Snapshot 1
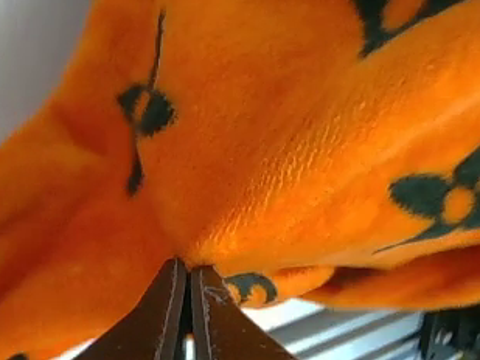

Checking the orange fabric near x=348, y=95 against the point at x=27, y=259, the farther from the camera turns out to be the point at x=27, y=259.
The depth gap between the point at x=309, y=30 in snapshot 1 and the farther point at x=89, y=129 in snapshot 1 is 0.026 metres.
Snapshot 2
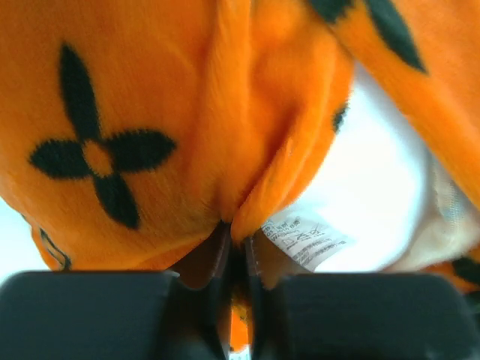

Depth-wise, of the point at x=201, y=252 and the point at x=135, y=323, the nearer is the point at x=135, y=323.
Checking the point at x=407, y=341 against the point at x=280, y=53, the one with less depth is the point at x=407, y=341.
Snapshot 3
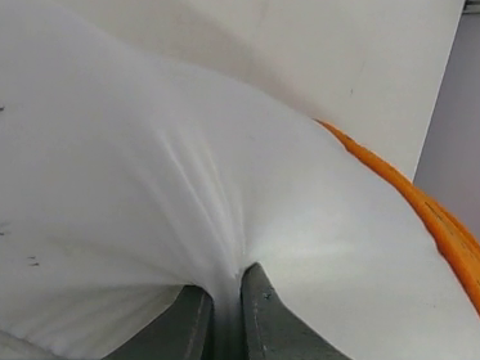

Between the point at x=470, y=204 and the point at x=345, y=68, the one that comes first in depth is the point at x=345, y=68.
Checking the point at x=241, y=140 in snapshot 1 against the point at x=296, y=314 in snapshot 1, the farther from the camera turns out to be the point at x=296, y=314 in snapshot 1.
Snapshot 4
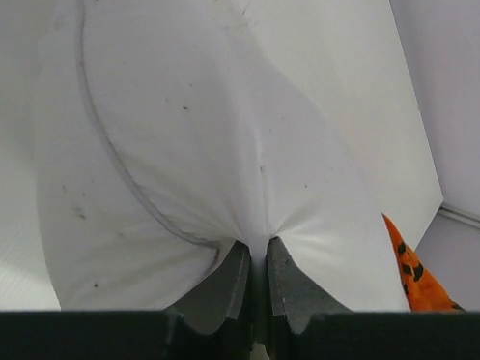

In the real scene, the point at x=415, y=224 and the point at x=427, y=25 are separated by 0.529 metres, point to point.
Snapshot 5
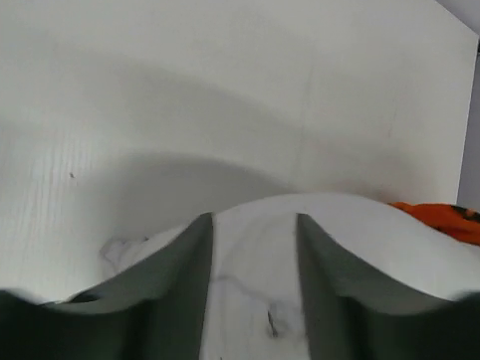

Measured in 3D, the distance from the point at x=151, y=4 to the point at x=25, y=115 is 0.179 metres.
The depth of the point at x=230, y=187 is 0.502 metres.
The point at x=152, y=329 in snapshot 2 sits 0.031 metres from the camera.
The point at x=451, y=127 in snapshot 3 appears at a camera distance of 0.991 metres.
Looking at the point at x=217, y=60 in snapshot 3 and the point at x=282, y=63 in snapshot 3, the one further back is the point at x=282, y=63 in snapshot 3.
